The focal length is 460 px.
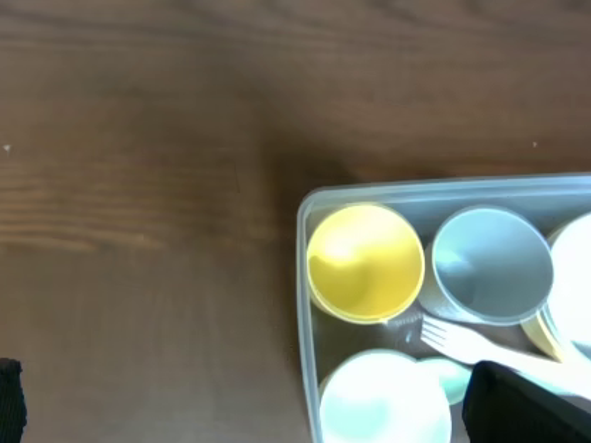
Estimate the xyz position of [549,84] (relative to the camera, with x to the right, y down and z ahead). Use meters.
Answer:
(0.237, -0.129, 0.465)

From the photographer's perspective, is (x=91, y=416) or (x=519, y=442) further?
(x=91, y=416)

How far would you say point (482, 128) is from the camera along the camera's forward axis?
0.443 m

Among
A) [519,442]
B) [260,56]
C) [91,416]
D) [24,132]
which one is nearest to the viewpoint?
[519,442]

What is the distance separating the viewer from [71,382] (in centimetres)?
33.8

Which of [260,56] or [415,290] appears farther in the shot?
[260,56]

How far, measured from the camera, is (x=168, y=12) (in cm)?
43.9

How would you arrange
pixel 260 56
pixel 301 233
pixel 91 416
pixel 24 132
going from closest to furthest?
1. pixel 301 233
2. pixel 91 416
3. pixel 24 132
4. pixel 260 56

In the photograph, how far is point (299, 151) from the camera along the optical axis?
41.5cm

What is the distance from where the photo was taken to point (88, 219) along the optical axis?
0.374m

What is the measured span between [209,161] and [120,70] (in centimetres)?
12.6

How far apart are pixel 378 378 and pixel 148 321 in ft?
0.602

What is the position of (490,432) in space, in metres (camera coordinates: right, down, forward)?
(0.034, 0.037, 0.086)

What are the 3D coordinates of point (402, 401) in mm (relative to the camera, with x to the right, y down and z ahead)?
(62, 106, 281)

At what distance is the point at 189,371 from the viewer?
0.353m

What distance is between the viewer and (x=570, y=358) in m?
0.338

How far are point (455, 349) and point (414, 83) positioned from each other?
0.793 feet

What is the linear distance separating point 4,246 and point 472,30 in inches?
18.76

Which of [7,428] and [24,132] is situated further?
[24,132]

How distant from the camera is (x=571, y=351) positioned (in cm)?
33.3

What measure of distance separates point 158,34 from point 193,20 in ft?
0.123

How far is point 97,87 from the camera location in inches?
16.08

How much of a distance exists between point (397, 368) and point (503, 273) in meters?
0.118
